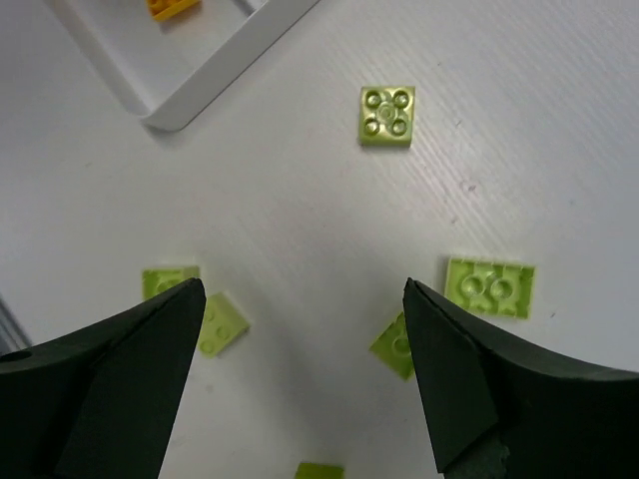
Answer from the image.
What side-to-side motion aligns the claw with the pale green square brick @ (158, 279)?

Probably 0.104 m left.

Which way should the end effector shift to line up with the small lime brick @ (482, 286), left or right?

Right, that's it.

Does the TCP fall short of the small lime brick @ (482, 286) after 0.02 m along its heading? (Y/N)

Y

